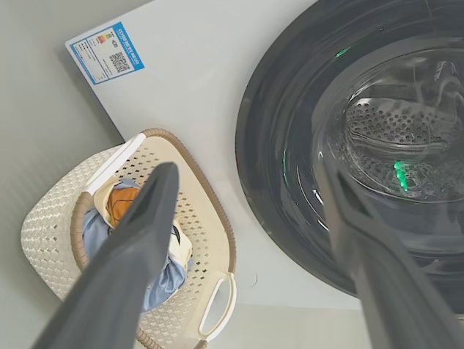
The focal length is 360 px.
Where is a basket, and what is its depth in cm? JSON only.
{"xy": [170, 334], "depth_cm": 50.1}
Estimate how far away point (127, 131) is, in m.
0.56
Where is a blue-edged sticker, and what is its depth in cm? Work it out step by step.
Location: (105, 51)
Endpoints: (95, 32), (116, 76)
Size in pixels = √((116 − 95)² + (76 − 32)²) = 49 px
True size ≈ 6.4 cm
Distance from the camera = focal length × true size / size in pixels = 360 × 6.4 / 49 = 47.0 cm
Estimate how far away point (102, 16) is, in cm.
63.3
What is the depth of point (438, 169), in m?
0.50
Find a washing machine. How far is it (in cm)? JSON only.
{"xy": [460, 35], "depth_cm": 36.4}
